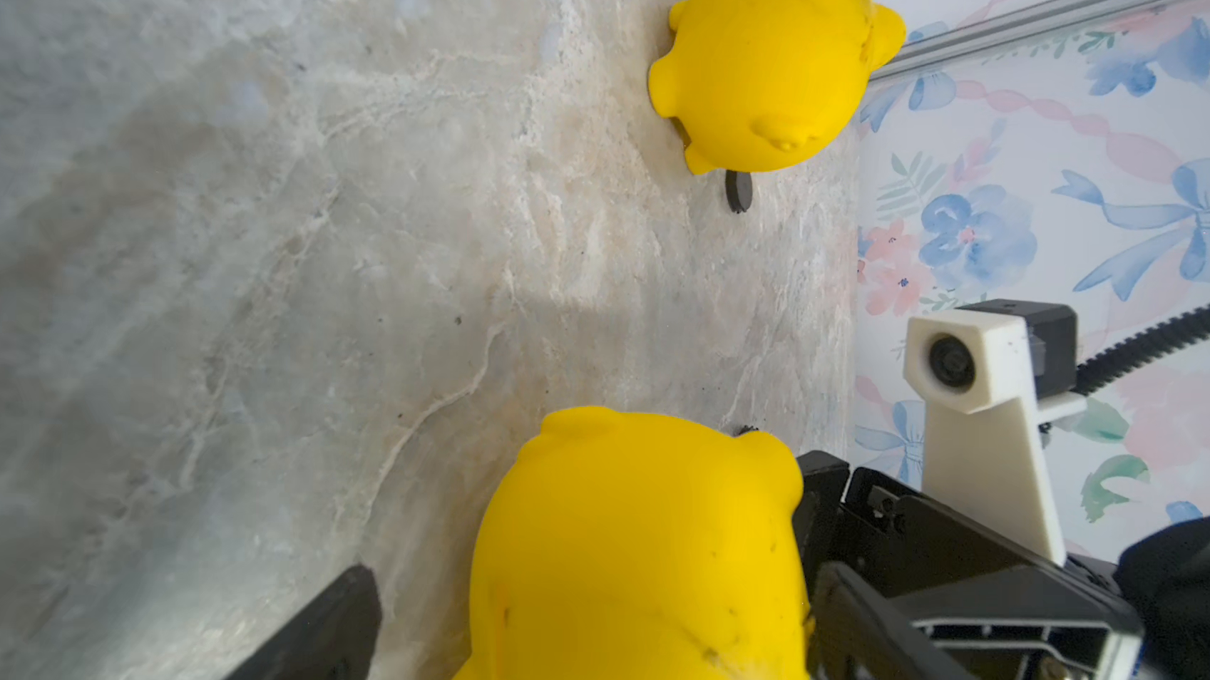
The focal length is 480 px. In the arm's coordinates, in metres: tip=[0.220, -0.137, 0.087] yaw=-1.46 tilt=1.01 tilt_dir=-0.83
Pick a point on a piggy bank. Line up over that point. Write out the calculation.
Piggy bank: pixel (783, 29)
Going straight down, the gripper lands at: (395, 502)
Offset right in the picture ~ 0.138 m
Offset up in the picture ~ 0.175 m
Picture right, in the arm's axes = (cos(yaw), sin(yaw)) = (cos(-1.46), sin(-1.46)) = (0.111, -0.994)
Picture up, in the arm's axes = (-sin(yaw), cos(yaw)) = (0.994, 0.111)
Move = offset right * picture right + offset up * picture up = 0.138 * (0.111, -0.994) + 0.175 * (0.994, 0.111) = (0.189, -0.118) m
Goal = tip + move = (0.220, -0.137) + (0.189, -0.118) = (0.409, -0.255) m
Distance to move = sqrt(0.189**2 + (-0.118)**2) = 0.223 m
Lined up before the move (within 0.02 m)? 0.223 >= 0.02, so no
